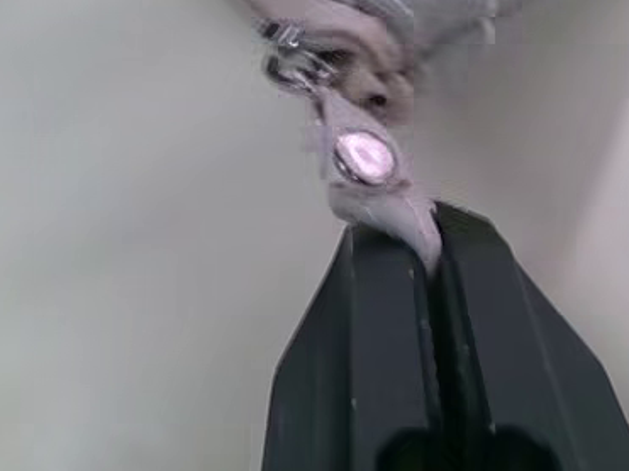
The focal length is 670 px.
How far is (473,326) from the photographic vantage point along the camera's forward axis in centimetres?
6.6

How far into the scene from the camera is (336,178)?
79mm

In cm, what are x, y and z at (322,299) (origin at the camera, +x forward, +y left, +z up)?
(7.1, -0.1, -0.7)

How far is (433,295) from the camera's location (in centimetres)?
7.4

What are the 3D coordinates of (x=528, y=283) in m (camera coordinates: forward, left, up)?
(0.071, -0.023, -0.005)

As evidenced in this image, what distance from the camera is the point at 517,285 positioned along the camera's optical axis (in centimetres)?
7.0

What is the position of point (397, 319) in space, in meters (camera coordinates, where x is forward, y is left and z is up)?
(0.066, -0.008, -0.008)

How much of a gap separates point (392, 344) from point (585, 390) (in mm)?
19

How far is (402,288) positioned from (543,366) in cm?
1.6

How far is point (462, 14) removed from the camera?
0.322ft

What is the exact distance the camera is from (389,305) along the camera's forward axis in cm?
6.8

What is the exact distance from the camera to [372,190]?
0.253ft

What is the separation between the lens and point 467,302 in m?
0.068

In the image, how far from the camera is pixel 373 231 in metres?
0.076
